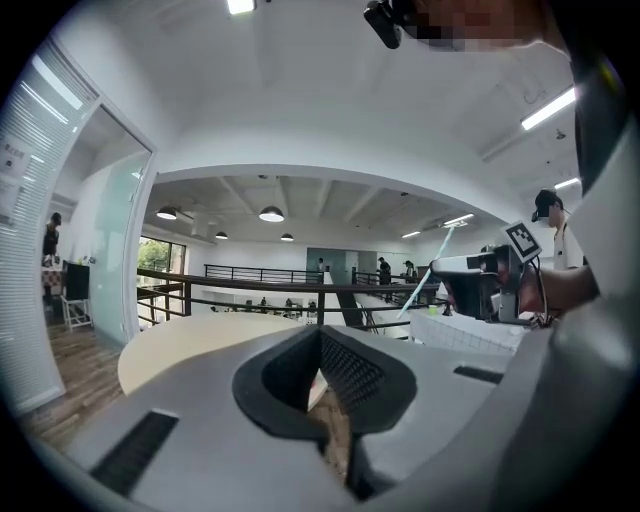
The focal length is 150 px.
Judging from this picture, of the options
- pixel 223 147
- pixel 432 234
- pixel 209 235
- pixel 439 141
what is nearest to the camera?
pixel 223 147

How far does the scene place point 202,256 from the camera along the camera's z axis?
5.287m

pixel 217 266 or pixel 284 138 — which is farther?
pixel 217 266

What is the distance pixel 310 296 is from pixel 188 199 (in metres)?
5.633

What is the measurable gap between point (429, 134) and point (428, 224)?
202.59 inches

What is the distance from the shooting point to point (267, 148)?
4.161 feet

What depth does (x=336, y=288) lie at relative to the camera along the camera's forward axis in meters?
1.335

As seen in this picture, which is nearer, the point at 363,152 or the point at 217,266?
the point at 363,152

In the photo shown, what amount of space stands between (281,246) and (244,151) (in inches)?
199.96

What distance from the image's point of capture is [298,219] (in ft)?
20.780

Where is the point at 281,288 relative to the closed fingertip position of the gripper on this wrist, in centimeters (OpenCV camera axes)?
(-33.8, 24.5, 115.0)

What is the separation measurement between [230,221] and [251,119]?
5.377m

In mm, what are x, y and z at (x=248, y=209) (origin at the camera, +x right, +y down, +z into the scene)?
(-2427, -1518, 4755)

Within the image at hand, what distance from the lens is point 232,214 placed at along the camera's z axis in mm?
5183

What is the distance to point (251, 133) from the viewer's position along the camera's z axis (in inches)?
49.71

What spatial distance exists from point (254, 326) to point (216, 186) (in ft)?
13.527

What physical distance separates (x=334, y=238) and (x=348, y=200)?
6.792ft

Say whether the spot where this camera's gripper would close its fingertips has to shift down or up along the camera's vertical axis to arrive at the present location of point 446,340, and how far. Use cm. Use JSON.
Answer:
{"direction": "down", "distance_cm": 54.7}

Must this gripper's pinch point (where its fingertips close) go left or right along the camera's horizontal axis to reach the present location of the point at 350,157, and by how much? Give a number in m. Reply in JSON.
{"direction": "right", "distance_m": 0.304}

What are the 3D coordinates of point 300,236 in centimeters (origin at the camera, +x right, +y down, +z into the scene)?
(-81.8, -74.2, 632.6)

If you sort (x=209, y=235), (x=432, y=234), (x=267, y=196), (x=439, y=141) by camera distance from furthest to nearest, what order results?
1. (x=432, y=234)
2. (x=209, y=235)
3. (x=267, y=196)
4. (x=439, y=141)

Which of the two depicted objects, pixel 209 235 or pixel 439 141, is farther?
pixel 209 235

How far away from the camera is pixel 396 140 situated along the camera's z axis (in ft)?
4.803

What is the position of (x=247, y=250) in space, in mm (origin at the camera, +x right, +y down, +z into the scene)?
(-2998, -143, 5908)

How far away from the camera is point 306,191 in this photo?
14.353 feet

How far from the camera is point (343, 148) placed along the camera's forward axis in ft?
4.489

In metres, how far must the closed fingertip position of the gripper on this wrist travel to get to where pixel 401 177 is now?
1.829
